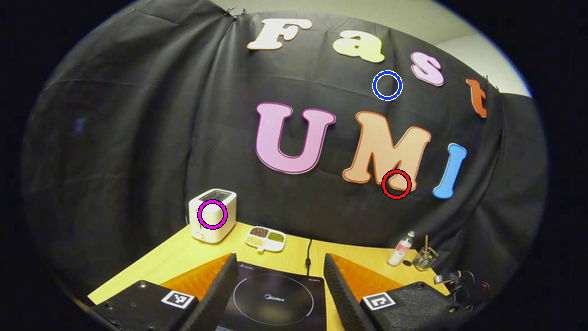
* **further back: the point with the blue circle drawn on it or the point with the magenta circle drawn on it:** The point with the blue circle drawn on it
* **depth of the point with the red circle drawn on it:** 26 in
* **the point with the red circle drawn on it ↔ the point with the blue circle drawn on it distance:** 18 in
